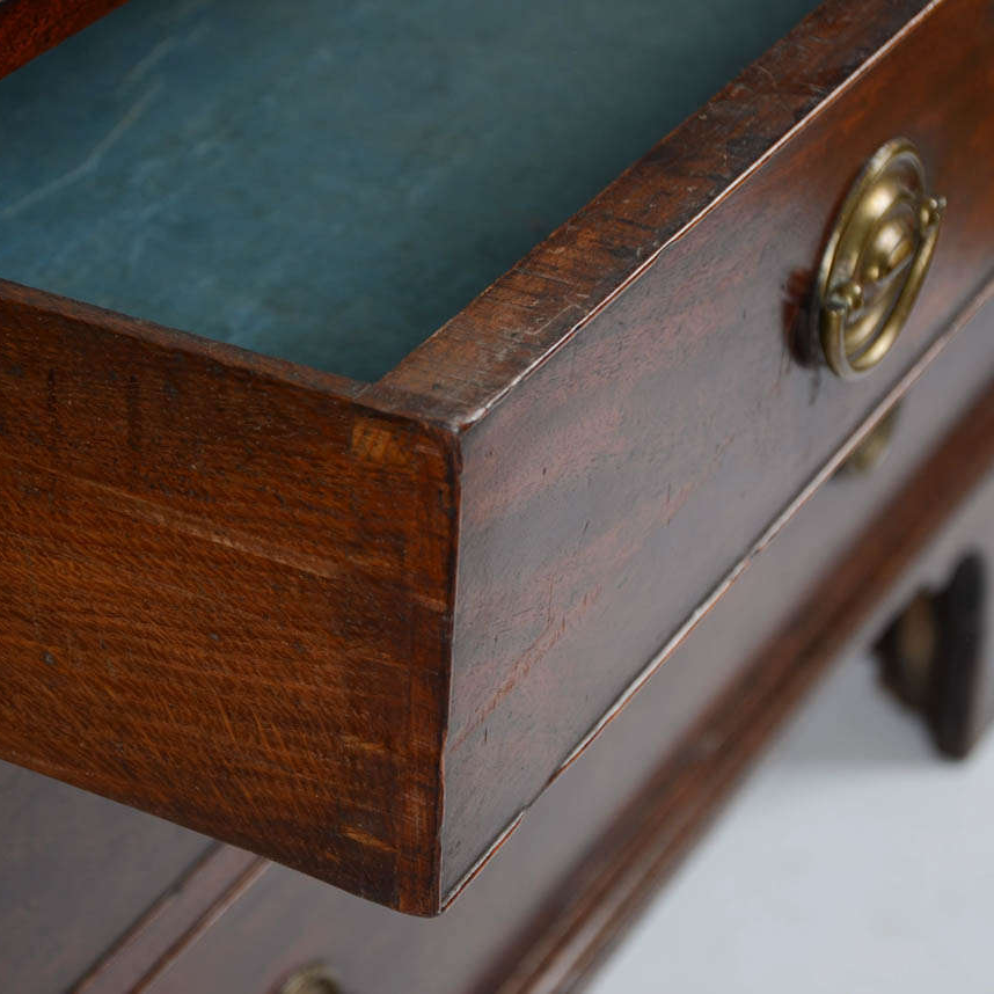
The brass handle ring seen at (877, 260) and point (315, 443) are twenty-three centimetres apart.
Comparing how far the brass handle ring seen at (877, 260) and point (285, 714) are from the camera, the nearer is point (285, 714).
Measured in 3D, the distance from point (285, 714) to point (597, 57) is twenty-five centimetres.
In this image, the depth of point (641, 265) is roughly seventy-one centimetres.
From the lens, point (597, 57) is about eighty-eight centimetres away.
The estimated depth of point (315, 443) from the camera is sixty-seven centimetres.
